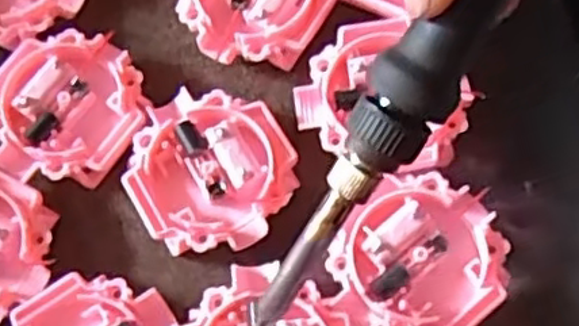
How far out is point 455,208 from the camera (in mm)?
256

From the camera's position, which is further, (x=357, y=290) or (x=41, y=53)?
(x=41, y=53)

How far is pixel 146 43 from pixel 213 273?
0.290ft

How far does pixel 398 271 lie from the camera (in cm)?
24.6

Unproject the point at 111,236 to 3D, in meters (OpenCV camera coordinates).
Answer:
(-0.059, 0.024, 0.268)

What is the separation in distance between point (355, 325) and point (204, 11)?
0.385 feet

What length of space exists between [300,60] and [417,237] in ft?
0.248

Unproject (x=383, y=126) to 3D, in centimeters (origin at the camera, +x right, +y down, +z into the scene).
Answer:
(2.3, -0.9, 20.0)

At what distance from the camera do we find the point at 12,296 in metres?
0.251

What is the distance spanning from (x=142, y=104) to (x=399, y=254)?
0.322 feet

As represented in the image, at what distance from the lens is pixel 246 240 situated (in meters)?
0.259

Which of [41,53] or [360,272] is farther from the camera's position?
[41,53]

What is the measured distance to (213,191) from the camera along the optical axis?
0.846ft

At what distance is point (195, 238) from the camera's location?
254mm

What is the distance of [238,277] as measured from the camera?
0.251 metres

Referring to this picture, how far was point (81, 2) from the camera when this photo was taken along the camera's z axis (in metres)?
0.291

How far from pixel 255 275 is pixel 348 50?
0.263ft

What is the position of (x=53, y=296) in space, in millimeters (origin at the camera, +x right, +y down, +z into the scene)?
(-73, 41, 248)

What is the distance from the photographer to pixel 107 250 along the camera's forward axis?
266 mm

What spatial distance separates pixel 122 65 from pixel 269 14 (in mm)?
53
